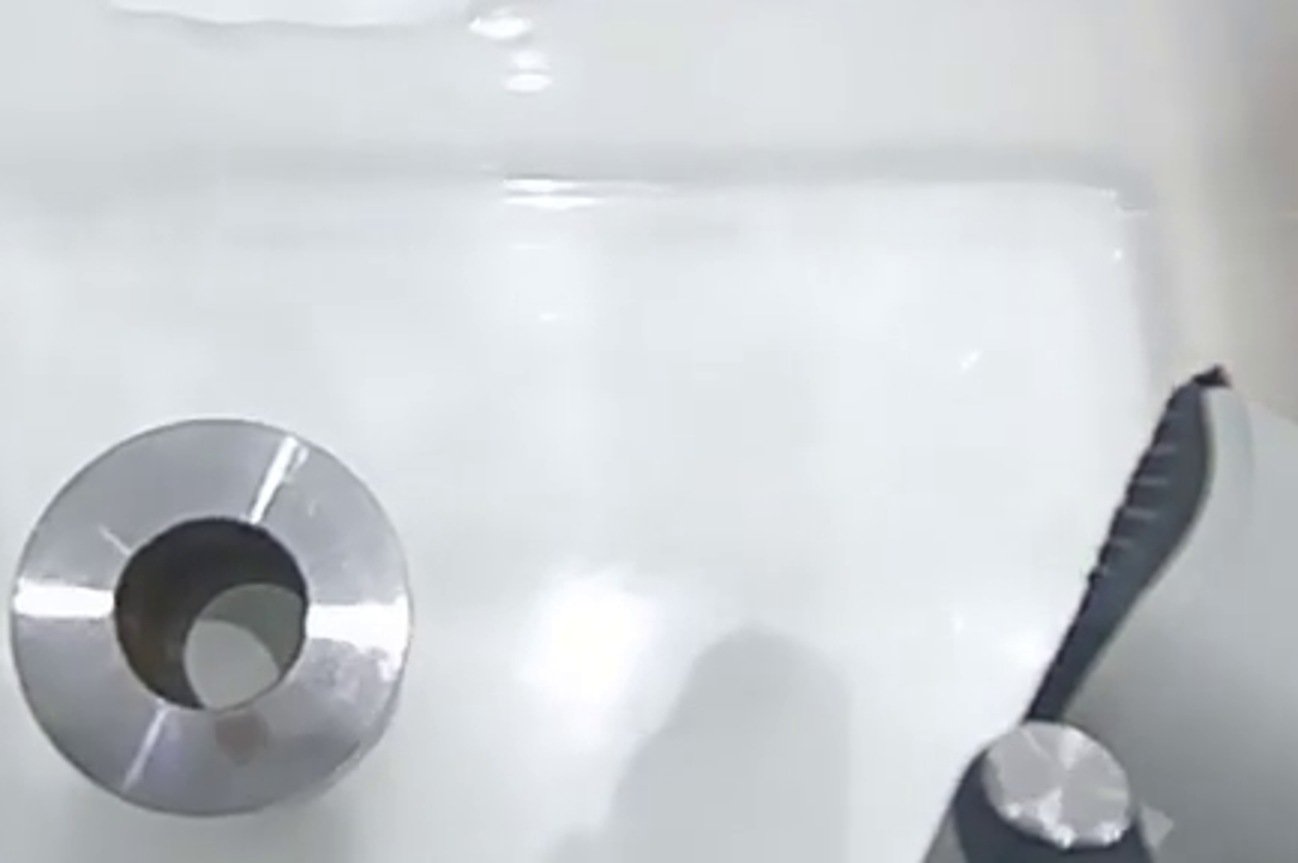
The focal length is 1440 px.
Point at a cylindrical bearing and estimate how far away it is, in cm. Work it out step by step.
Position in the image: (211, 621)
Edge pixels: (13, 617), (409, 617)
Size in pixels = 409 - 13 = 396 px
Physical size ~ 4.6 cm
Depth = focal length * physical size / size in pixels = 1440 * 4.6 / 396 = 16.7 cm
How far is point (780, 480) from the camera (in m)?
0.194
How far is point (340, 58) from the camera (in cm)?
17.3
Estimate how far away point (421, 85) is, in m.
0.179
